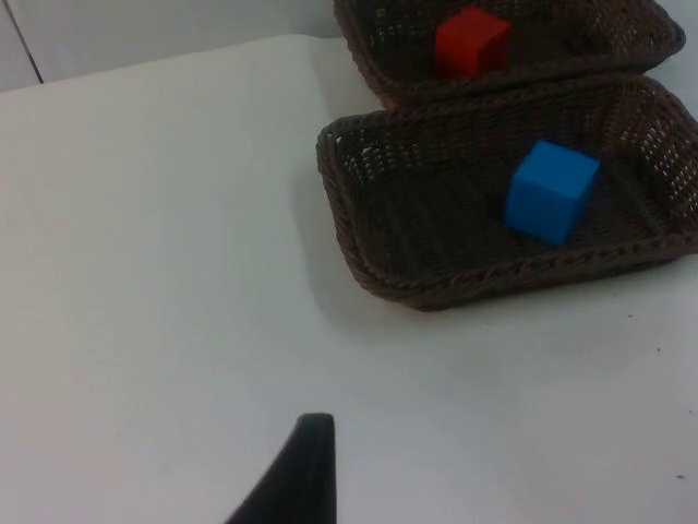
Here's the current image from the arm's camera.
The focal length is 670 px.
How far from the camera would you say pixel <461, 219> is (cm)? 53.6 centimetres
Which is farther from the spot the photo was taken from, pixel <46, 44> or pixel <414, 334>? pixel <46, 44>
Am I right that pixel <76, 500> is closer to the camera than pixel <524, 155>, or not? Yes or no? yes
